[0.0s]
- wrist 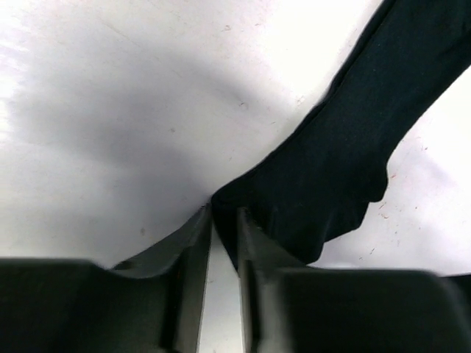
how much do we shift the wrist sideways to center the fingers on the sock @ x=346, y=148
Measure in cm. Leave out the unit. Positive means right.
8
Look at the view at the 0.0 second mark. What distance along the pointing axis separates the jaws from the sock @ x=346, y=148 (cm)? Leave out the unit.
5
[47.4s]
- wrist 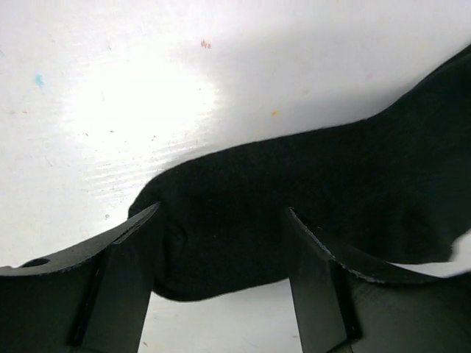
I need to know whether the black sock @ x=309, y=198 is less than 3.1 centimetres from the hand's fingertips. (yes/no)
no
